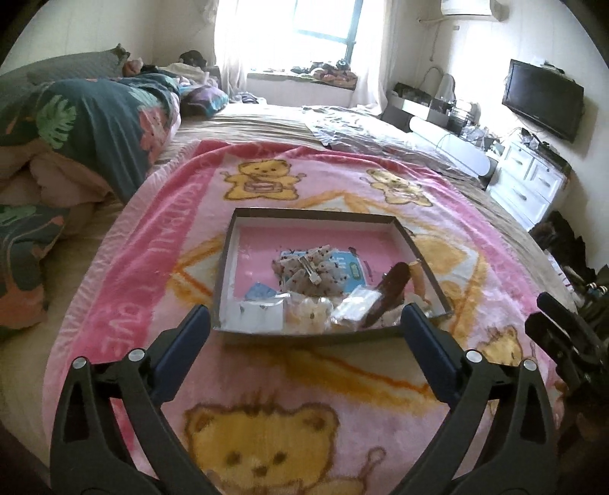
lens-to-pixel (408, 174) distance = 0.73 m
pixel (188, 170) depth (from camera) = 0.52 m
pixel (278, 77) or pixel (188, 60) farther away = pixel (278, 77)
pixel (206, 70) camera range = 1.78 m
